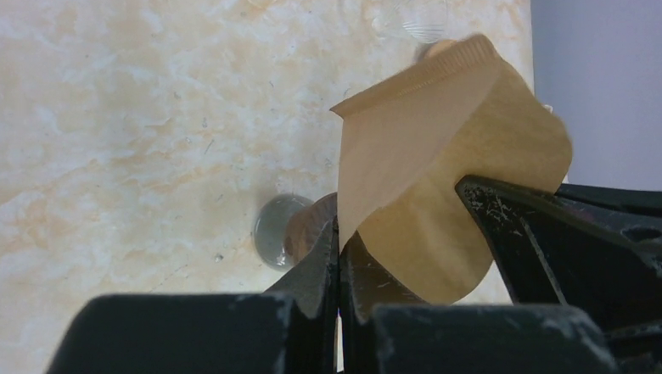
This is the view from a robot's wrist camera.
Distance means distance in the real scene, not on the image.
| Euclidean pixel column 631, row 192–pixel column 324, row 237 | 114 mm. |
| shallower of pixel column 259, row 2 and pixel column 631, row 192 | Pixel column 631, row 192. |
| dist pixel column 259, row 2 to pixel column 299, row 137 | 163 mm. |
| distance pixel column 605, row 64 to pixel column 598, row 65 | 11 mm. |
